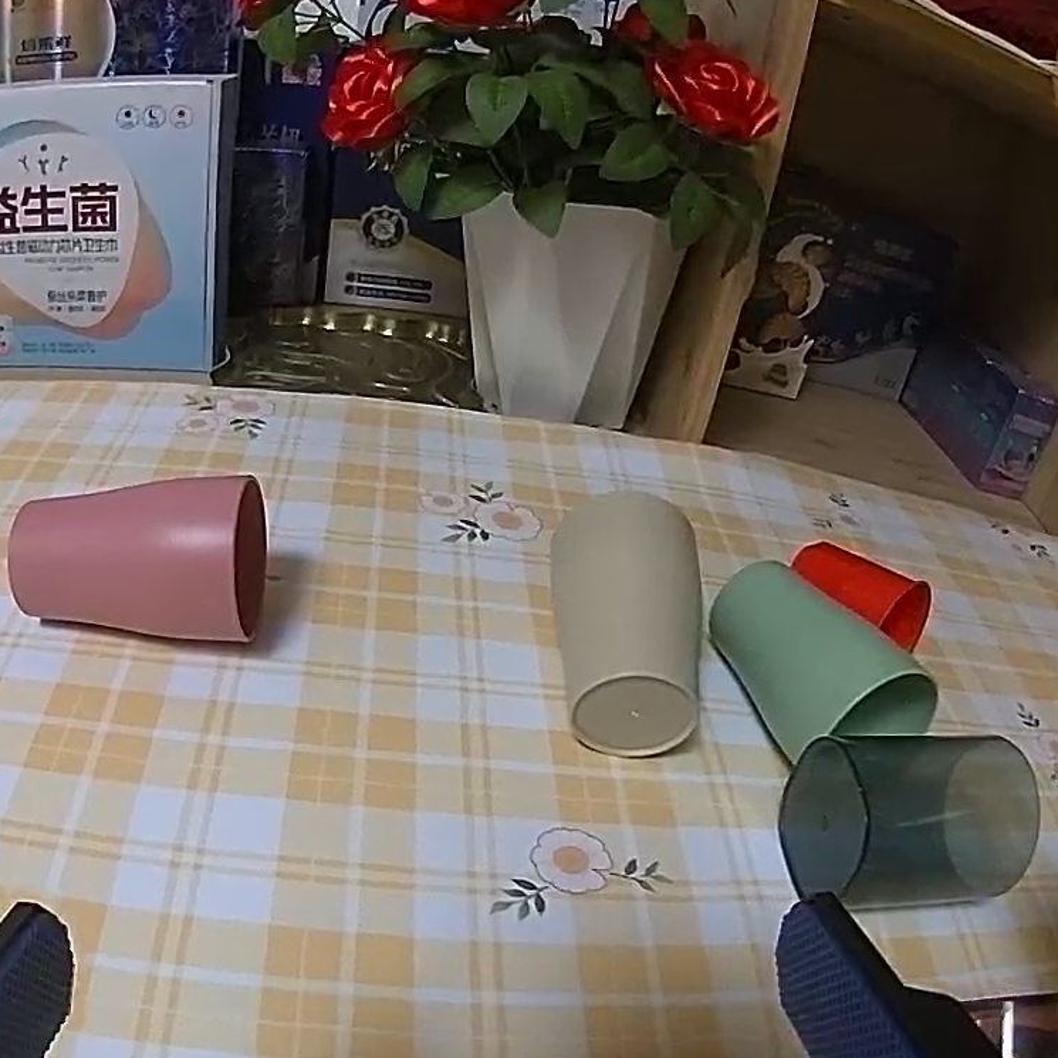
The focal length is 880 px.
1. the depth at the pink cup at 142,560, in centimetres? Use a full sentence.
The estimated depth of the pink cup at 142,560 from the camera is 34.0 centimetres.
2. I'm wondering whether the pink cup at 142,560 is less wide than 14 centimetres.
Yes.
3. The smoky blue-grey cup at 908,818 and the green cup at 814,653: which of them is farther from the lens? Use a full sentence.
Comparing how far the smoky blue-grey cup at 908,818 and the green cup at 814,653 are from the camera, the farther is the green cup.
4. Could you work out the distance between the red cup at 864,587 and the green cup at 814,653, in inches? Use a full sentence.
The red cup at 864,587 and the green cup at 814,653 are 3.3 inches apart.
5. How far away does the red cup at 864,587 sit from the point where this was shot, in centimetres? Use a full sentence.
Measured from the camera, the red cup at 864,587 is 39.4 centimetres away.
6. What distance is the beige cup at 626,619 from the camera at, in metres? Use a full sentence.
The distance from the camera to the beige cup at 626,619 is 0.346 metres.
